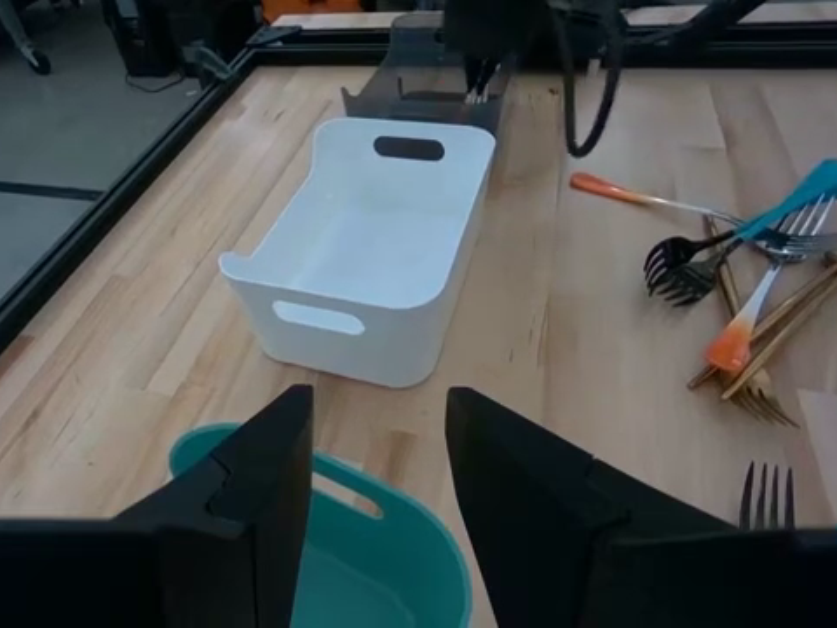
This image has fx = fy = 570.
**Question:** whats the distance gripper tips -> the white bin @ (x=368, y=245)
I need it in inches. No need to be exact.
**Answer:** 14 in

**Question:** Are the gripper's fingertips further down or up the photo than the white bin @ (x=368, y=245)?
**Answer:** down

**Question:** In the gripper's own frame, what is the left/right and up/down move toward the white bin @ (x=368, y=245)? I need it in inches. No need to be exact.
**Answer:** 1 in to the right; 2 in down

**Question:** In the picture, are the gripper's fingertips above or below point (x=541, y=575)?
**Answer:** above

